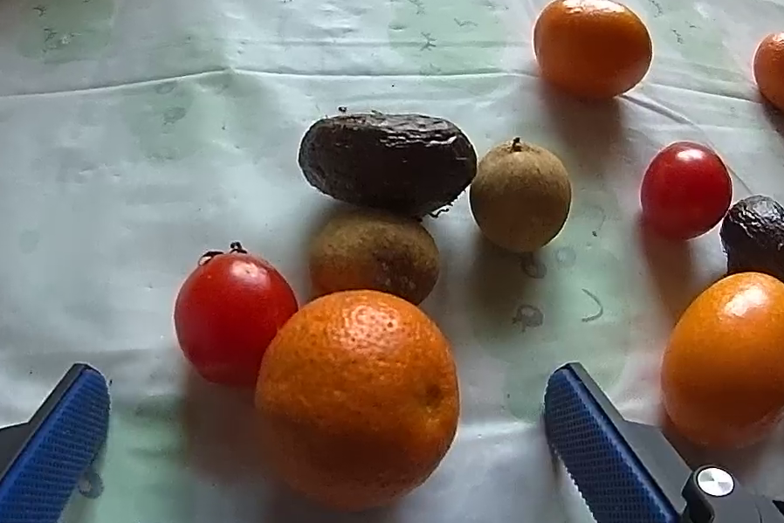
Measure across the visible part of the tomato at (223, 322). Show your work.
True size ≈ 2.7 cm
Edge pixels: (195, 372), (262, 258)
Size in pixels = √((262 - 195)² + (372 - 258)²) = 132 px
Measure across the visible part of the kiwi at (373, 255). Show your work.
True size ≈ 2.9 cm
Edge pixels: (308, 249), (440, 262)
Size in pixels = √((440 - 308)² + (262 - 249)²) = 133 px
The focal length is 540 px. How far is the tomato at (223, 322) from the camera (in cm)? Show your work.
Distance = focal length × true size / size in pixels = 540 × 2.7 / 132 = 11.0 cm
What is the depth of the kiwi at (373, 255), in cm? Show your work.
Distance = focal length × true size / size in pixels = 540 × 2.9 / 133 = 11.8 cm
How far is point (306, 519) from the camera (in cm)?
9.9
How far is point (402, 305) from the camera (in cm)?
9.4
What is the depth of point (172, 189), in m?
0.144
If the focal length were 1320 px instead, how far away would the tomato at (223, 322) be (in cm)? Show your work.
Distance = focal length × true size / size in pixels = 1320 × 2.7 / 132 = 27.0 cm
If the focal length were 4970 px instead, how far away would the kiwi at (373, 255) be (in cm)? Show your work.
Distance = focal length × true size / size in pixels = 4970 × 2.9 / 133 = 108.4 cm
